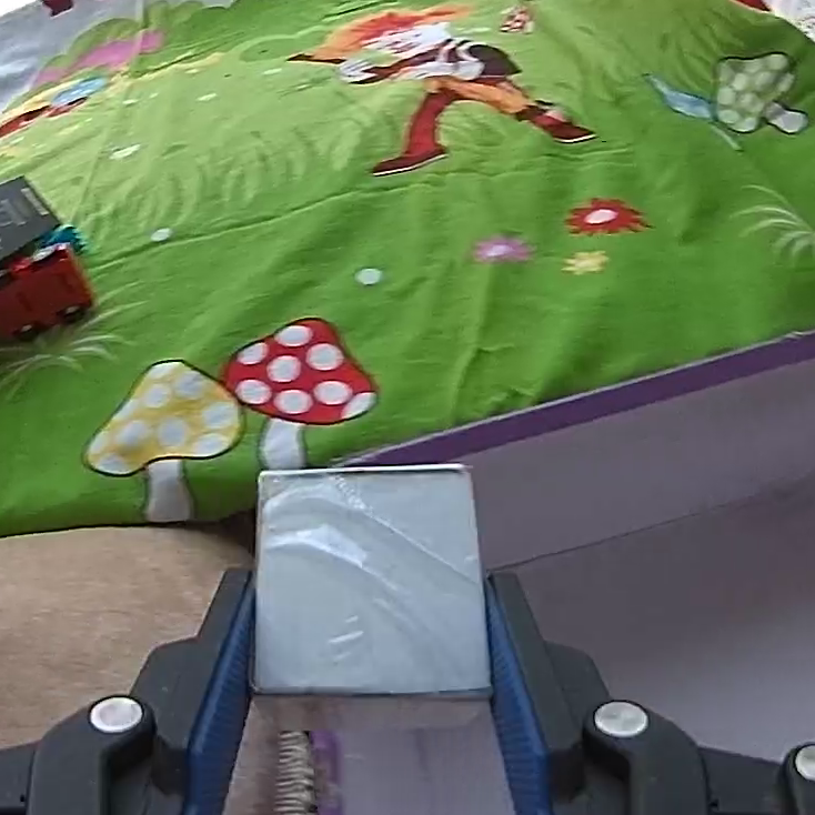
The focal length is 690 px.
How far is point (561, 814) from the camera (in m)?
0.066
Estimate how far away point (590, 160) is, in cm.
31.4
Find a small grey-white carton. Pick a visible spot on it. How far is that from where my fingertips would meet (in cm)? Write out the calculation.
Where the fingertips would meet: at (378, 596), depth ≈ 12.9 cm
Small grey-white carton: at (372, 584), depth ≈ 11.3 cm
Forward = object depth - fingertip depth = 11.3 - 12.9 = -1.6 cm
Right of the fingertips ≈ -0.1 cm
Down from the fingertips ≈ -0.7 cm
Distance = sqrt(forward^2 + right^2 + down^2) = sqrt((-1.6)^2 + (-0.1)^2 + (-0.7)^2) = 1.7 cm
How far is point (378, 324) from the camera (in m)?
0.267
